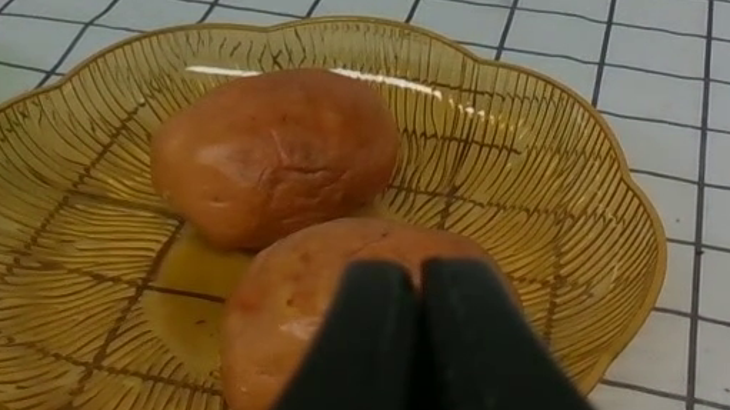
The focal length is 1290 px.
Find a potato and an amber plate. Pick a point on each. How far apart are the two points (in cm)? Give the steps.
Potato: at (275, 156), depth ≈ 46.0 cm
Amber plate: at (66, 280), depth ≈ 47.2 cm
Offset in the image plane ≈ 9.0 cm
Depth offset = 47.2 - 46.0 = 1.2 cm
Straight-line distance = sqrt(offset in the image plane^2 + depth offset^2) = sqrt(9.0^2 + 1.2^2) = 9.1 cm
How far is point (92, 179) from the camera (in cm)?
52.0
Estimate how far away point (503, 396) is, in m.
0.09
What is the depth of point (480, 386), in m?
0.09
